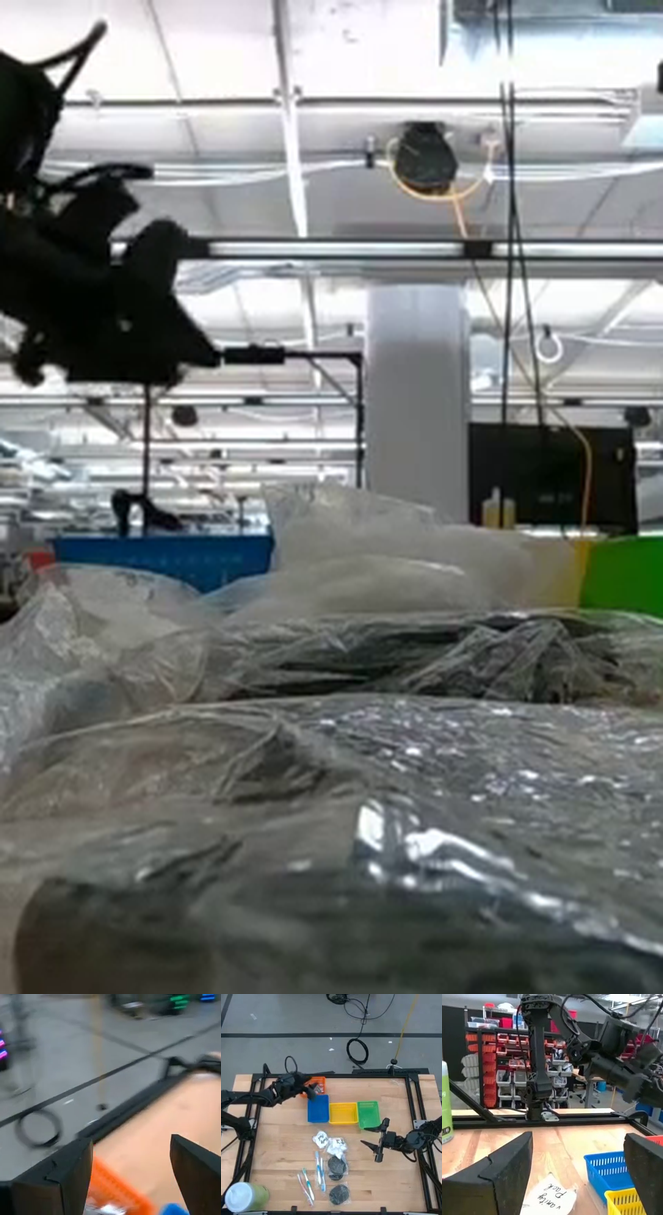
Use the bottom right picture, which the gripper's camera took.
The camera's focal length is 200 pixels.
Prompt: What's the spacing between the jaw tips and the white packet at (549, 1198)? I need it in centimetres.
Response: I estimate 26.7 cm.

